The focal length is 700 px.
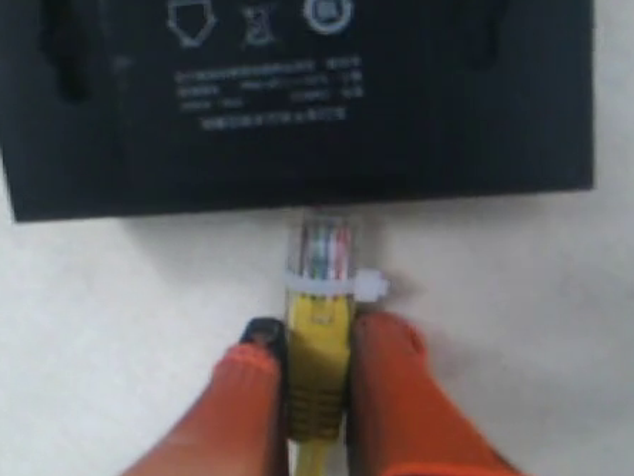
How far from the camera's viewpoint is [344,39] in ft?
0.284

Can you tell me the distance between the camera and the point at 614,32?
0.103 m

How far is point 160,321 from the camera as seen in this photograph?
132 mm

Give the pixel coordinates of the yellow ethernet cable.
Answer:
(317, 361)

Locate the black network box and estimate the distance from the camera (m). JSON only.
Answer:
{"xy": [272, 27], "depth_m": 0.087}

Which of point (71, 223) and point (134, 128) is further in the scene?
point (71, 223)

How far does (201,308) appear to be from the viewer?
13.0 cm

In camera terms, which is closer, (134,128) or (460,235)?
(134,128)

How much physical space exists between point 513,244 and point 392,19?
0.159 ft

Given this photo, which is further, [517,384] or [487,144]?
[517,384]

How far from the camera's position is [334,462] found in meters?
0.136

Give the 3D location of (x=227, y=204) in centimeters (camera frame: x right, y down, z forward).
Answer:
(-1.2, -0.5, 9.6)

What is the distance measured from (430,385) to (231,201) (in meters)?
0.036

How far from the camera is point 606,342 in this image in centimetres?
12.0

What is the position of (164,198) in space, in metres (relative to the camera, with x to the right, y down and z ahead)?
(-0.021, -0.005, 0.096)

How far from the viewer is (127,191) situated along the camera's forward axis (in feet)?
0.317

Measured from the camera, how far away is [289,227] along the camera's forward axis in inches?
4.78

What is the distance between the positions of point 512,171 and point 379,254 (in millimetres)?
36

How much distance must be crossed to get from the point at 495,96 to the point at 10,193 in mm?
68
